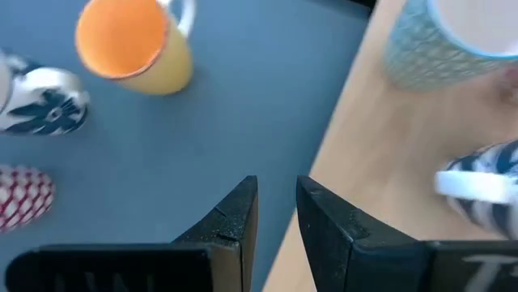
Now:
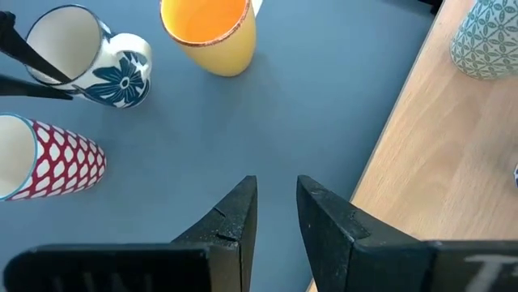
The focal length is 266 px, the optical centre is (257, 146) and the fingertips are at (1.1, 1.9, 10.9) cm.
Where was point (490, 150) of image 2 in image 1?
[420, 161]
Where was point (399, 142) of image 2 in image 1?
[337, 153]
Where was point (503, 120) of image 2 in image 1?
[431, 131]
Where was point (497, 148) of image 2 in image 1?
[426, 160]
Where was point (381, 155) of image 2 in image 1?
[321, 164]
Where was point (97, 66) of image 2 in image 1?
[11, 107]
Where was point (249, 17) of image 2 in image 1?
[174, 43]
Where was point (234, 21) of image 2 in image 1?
[154, 51]
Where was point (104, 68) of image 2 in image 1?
[21, 108]
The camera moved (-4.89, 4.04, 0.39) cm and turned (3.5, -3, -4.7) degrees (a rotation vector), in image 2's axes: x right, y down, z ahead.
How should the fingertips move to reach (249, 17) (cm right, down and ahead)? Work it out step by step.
In image 1: (174, 43)
Lens distortion: small
With the camera's turn undone = (174, 43) rotated by (-3.5, 3, 4.7) degrees = (198, 57)
Parallax in x = 198 - 249 = -51 px
Pixels from centre = 198 - 257 = -59 px
Depth = (focal length * move right - pixels from centre * move ahead) / parallax = (266 * (-4.89) - (-59) * 0.39) / (-51) = (-1300.74 - (-23.01)) / (-51) = -1277.73 / (-51) = 25.1 cm
Right of the camera = (x - centre x) * depth / focal length = (249 - 257) * 25.1 / 266 = -0.8 cm
Down from the camera = (y - centre y) * depth / focal length = (17 - 146) * 25.1 / 266 = -12.2 cm
From the fingertips = (right, down, depth) - fingertips = (-0.8, -12.2, 25.1) - (1.1, 1.9, 10.9) = (-1.9, -14.1, 14.2) cm
Between the fingers? no
